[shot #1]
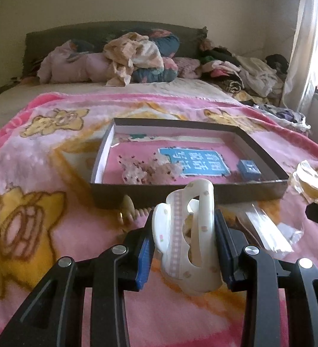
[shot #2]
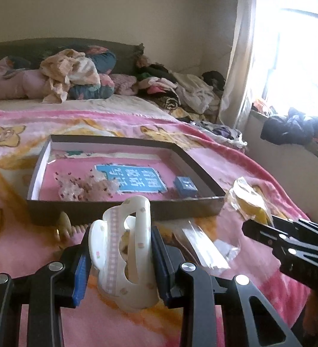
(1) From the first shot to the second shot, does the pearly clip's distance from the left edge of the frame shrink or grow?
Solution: shrink
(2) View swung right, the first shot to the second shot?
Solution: yes
